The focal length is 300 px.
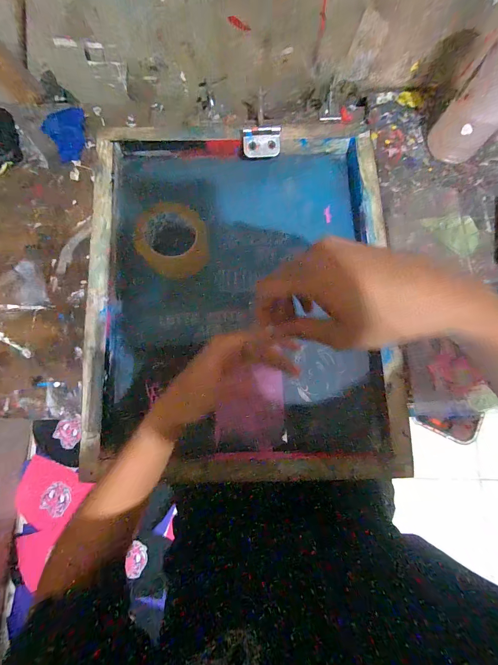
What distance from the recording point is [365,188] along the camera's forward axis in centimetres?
47.4

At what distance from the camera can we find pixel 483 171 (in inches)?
19.88

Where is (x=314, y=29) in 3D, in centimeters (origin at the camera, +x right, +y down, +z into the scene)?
(10.0, -46.3, 45.6)

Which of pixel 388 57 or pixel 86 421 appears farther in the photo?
pixel 388 57

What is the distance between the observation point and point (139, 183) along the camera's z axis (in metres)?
0.482

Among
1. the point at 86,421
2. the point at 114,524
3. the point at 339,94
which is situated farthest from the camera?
the point at 339,94

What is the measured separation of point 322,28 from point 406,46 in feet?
0.485

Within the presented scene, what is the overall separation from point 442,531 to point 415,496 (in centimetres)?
13.7

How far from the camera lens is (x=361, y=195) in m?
0.477

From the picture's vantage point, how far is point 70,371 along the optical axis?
0.464 meters

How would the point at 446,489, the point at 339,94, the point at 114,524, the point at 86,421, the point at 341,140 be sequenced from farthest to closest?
the point at 446,489, the point at 339,94, the point at 341,140, the point at 86,421, the point at 114,524

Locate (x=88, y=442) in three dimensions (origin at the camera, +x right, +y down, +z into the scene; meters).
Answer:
(-0.218, 0.149, 0.405)

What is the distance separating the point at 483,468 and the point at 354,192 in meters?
1.095

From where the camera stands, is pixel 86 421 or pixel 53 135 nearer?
pixel 86 421

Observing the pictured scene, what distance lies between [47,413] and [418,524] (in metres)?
1.399

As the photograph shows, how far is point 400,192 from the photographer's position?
0.511m

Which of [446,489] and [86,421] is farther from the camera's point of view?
[446,489]

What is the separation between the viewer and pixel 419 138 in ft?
1.718

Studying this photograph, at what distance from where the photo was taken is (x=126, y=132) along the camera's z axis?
49.7cm

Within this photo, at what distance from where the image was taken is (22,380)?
0.458 m

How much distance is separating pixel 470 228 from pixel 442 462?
100.6 centimetres

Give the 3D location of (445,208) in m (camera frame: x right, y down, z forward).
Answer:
(0.323, -0.204, 0.489)

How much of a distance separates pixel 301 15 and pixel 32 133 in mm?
484
